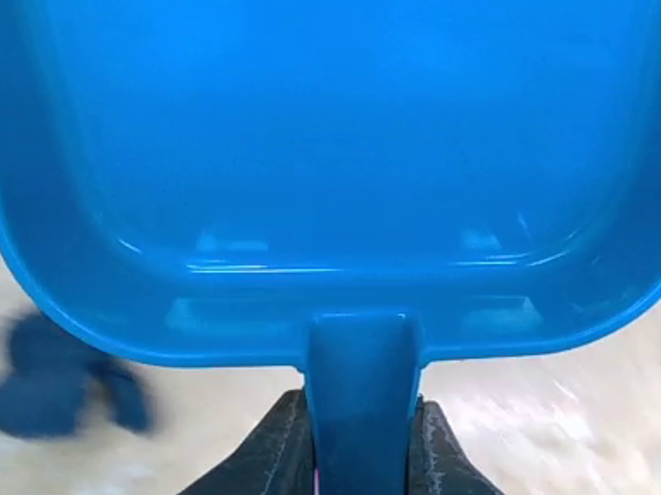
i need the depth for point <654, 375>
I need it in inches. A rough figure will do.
12 in
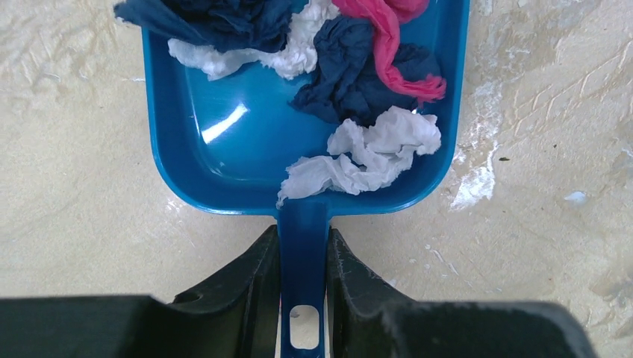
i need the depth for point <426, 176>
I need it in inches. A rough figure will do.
5 in
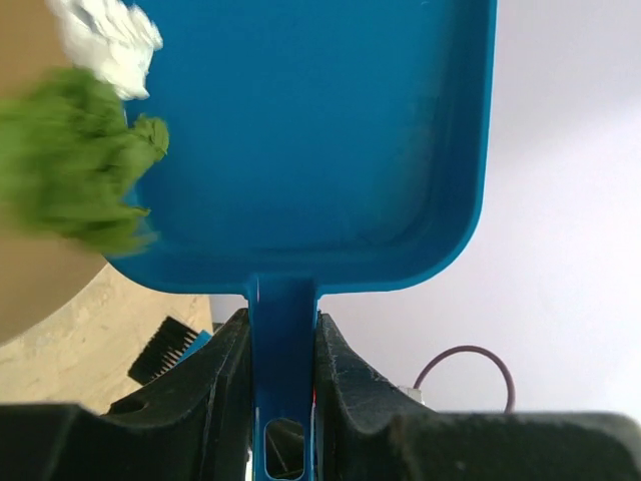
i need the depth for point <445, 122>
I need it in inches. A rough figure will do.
6 in
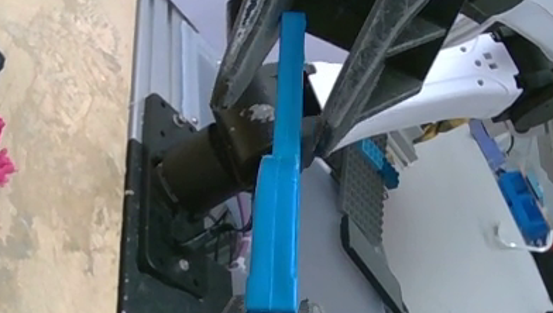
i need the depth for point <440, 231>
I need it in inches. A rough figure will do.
84 in
